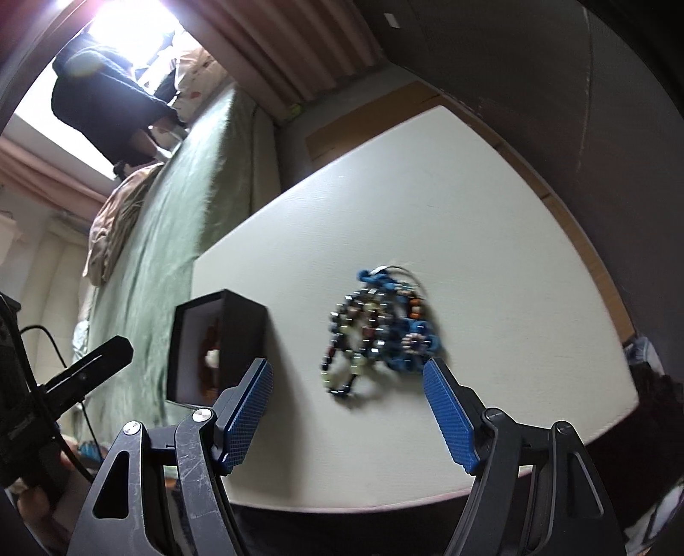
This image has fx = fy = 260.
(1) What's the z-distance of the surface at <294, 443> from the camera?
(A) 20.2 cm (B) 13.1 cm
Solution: A
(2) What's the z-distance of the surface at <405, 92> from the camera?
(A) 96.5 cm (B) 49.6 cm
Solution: A
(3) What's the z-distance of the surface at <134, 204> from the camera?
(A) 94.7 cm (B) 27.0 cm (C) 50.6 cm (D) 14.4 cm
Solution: A
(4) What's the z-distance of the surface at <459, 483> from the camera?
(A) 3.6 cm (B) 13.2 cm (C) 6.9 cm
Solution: B
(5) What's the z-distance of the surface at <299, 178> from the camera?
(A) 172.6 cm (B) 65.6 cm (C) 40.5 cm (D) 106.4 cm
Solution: D
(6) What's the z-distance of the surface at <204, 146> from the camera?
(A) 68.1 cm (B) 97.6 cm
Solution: A
